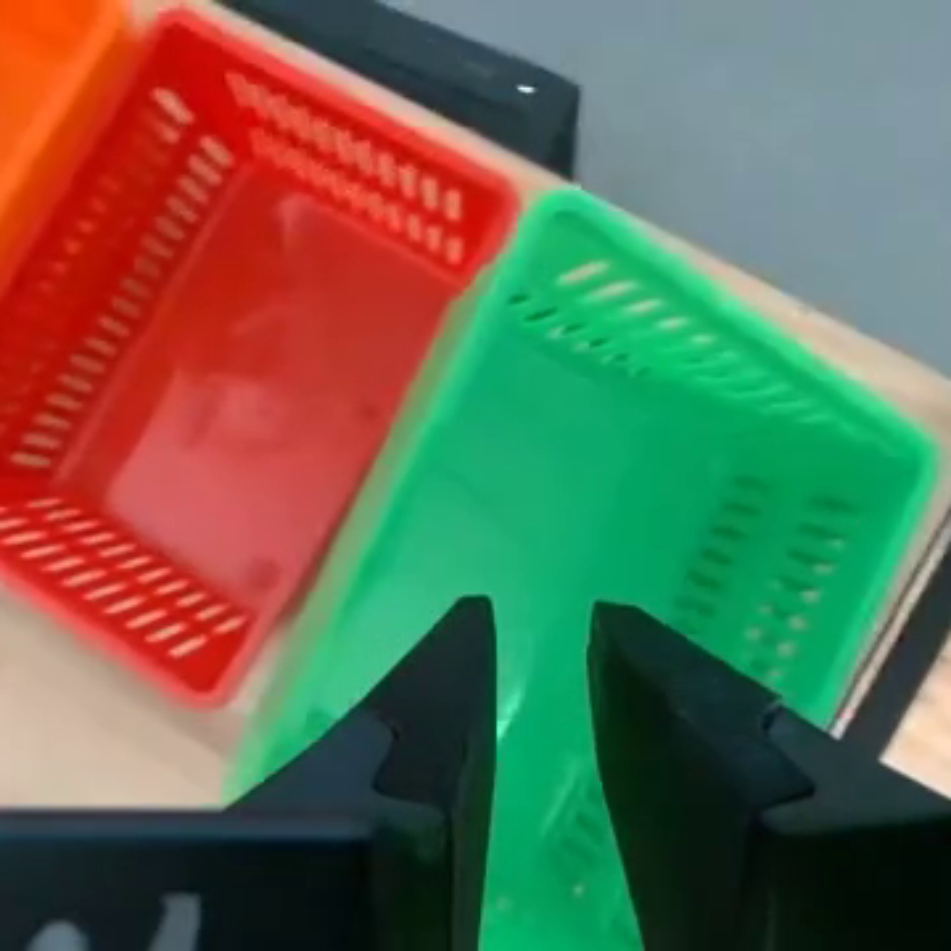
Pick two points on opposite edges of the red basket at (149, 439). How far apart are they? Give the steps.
Real size: about 15.8 cm
Edge pixels: (52, 609), (351, 98)
Size in the image = sqrt((351 - 52)^2 + (609 - 98)^2) = 592 px
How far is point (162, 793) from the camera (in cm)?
41.7
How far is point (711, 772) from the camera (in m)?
0.070
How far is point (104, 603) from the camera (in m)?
0.230
